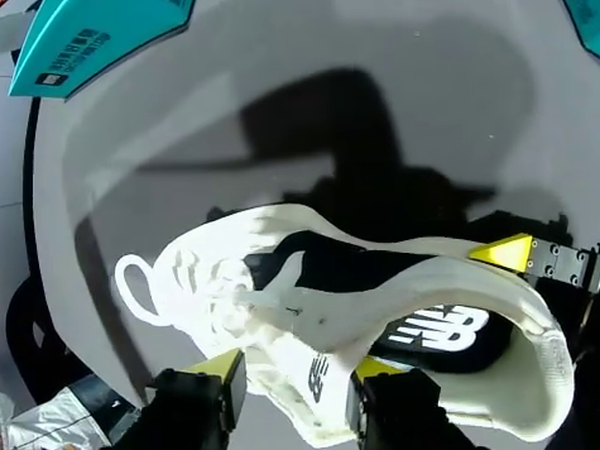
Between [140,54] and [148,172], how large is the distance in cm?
16.5

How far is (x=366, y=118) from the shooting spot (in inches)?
6.85

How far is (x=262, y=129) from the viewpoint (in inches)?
7.94

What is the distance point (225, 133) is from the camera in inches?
8.39

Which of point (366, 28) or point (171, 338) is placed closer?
point (366, 28)

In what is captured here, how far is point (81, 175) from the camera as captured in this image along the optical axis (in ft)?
1.029

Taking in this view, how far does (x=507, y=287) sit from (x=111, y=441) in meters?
1.455

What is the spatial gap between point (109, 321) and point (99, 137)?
0.945 feet

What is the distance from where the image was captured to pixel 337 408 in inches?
3.37

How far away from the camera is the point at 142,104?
0.246 m

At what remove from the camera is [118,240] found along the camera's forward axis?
0.947 ft

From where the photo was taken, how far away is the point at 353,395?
0.078 m

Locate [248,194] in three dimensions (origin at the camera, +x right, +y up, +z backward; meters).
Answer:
(-0.042, 0.025, -0.213)

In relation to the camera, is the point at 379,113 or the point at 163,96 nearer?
the point at 379,113

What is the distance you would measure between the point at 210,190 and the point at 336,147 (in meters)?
0.115

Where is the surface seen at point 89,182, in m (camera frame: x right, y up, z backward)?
(-0.314, 0.074, -0.305)

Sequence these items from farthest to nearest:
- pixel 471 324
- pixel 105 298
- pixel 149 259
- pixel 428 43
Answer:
1. pixel 105 298
2. pixel 149 259
3. pixel 428 43
4. pixel 471 324
